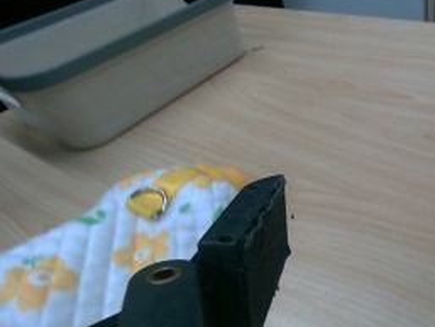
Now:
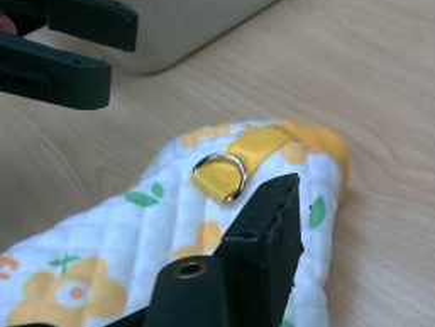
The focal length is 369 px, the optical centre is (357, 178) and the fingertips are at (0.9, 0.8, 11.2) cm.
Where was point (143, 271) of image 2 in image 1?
[90, 264]
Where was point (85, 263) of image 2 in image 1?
[48, 261]
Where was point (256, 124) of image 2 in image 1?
[176, 167]
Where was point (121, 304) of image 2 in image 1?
[75, 283]
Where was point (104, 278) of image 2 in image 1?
[62, 269]
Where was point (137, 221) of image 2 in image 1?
[86, 234]
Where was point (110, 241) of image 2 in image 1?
[66, 247]
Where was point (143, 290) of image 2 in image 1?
[91, 275]
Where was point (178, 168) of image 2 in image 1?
[116, 200]
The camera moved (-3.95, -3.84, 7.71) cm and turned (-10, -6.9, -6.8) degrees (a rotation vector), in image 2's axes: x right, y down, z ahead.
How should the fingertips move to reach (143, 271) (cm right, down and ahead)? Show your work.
Same point in image 1: (90, 264)
Lens distortion: small
With the camera's turn undone = (90, 264) rotated by (10, 6.9, 6.8) degrees = (153, 168)
Shift in y = 168 - 271 = -103 px
Pixels from centre = 168 - 178 = -10 px
Depth = (focal length * move down - pixels from centre * move ahead) / shift = (369 * (-3.84) - (-10) * 7.71) / (-103) = (-1416.96 - (-77.1)) / (-103) = -1339.86 / (-103) = 13.0 cm
Right of the camera = (x - centre x) * depth / focal length = (143 - 357) * 13.0 / 369 = -7.5 cm
Down from the camera = (y - centre y) * depth / focal length = (271 - 178) * 13.0 / 369 = 3.3 cm
From the fingertips = (right, down, depth) - fingertips = (-7.5, 3.3, 13.0) - (0.9, 0.8, 11.2) = (-8.4, 2.5, 1.8) cm
If I closed now, would that point be between the fingertips? no
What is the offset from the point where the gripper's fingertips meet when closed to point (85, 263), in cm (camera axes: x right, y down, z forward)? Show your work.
Same point in image 1: (48, 261)
Lens distortion: small
With the camera's turn undone = (48, 261) rotated by (10, 6.9, 6.8) degrees = (117, 160)
Shift in y = 160 - 263 = -103 px
Pixels from centre = 160 - 178 = -18 px
Depth = (focal length * move down - pixels from centre * move ahead) / shift = (369 * (-3.84) - (-18) * 7.71) / (-103) = (-1416.96 - (-138.78)) / (-103) = -1278.18 / (-103) = 12.4 cm
Right of the camera ≈ -9.3 cm
Down from the camera ≈ 2.9 cm
From the fingertips = (right, down, depth) - fingertips = (-9.3, 2.9, 12.4) - (0.9, 0.8, 11.2) = (-10.2, 2.1, 1.2) cm
If I closed now, would that point be between the fingertips? no
